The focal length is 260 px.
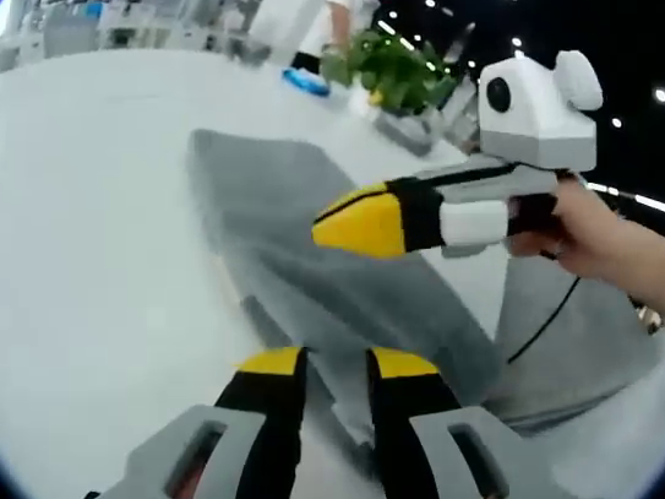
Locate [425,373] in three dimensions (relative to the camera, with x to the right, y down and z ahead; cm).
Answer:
(3.3, 4.4, 8.1)

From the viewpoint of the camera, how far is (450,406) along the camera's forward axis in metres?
0.06

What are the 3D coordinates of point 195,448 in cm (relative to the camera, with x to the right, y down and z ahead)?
(-3.5, 5.1, 4.5)

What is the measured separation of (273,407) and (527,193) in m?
0.12

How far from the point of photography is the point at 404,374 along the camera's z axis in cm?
8.2

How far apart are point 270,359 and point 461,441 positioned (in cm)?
7.5

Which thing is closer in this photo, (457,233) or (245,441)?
(245,441)

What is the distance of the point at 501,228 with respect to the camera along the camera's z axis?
8.7cm

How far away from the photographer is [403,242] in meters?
0.11

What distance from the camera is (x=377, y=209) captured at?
109 mm

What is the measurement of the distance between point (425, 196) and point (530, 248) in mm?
81

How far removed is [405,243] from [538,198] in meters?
0.07

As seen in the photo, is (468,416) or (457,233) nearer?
(468,416)

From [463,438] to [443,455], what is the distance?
13 millimetres

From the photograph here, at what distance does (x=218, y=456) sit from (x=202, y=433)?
0.43 inches

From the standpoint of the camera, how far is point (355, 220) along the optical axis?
0.12 metres

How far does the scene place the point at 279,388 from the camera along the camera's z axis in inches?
3.06

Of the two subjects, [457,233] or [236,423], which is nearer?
[236,423]

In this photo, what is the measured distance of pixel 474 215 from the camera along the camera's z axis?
0.292ft

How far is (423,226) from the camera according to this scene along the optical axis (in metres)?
0.10

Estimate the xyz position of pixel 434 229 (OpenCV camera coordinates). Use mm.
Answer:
(41, -8, 100)
